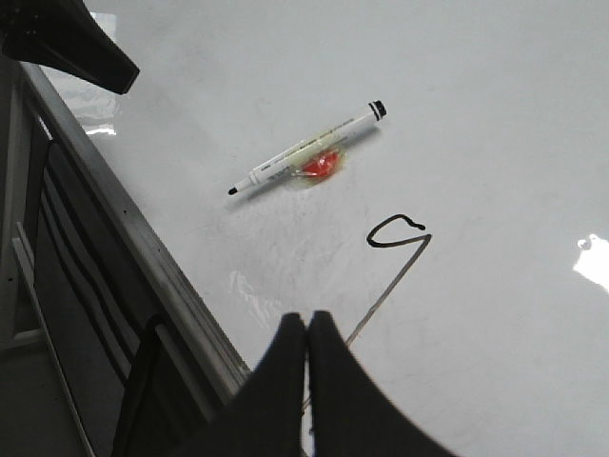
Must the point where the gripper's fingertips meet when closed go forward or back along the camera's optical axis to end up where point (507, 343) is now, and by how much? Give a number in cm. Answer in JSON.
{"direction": "forward", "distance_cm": 15.2}

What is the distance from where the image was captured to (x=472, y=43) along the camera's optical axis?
1.293 feet

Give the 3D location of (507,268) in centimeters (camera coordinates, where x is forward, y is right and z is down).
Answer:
(29.1, 12.4, 3.1)

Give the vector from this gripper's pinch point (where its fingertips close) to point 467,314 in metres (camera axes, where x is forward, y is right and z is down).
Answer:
(0.167, 0.096, 0.026)

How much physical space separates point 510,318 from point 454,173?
0.111m

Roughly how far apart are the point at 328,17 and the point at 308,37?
3.1 centimetres

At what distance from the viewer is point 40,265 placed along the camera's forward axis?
0.800m

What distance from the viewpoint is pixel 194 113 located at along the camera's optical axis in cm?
47.2

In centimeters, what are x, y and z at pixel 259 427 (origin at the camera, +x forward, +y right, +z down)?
(6.7, -0.7, 3.0)

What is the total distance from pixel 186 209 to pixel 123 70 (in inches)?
5.20

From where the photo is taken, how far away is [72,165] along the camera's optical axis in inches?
20.34

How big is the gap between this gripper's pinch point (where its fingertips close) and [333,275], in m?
0.212

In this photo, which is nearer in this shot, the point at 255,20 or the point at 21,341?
the point at 255,20

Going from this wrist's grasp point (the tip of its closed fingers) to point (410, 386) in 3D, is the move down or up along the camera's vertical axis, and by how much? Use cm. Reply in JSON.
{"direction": "down", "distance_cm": 6.6}

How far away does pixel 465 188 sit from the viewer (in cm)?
32.8

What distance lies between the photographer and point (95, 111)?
1.740ft

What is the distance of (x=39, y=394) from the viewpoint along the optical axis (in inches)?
44.86

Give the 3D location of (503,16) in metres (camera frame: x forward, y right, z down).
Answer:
(0.397, 0.165, -0.171)

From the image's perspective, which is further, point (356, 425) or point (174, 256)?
point (174, 256)

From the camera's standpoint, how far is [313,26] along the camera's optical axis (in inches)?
18.87

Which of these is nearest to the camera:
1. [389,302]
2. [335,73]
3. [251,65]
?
[389,302]

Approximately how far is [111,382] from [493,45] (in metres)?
0.556

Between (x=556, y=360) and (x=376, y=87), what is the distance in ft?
0.838

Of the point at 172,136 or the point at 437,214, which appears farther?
the point at 172,136

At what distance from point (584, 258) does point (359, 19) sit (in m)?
0.306

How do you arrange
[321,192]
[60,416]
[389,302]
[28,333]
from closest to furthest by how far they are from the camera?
1. [389,302]
2. [321,192]
3. [60,416]
4. [28,333]

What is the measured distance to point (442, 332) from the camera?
0.931ft
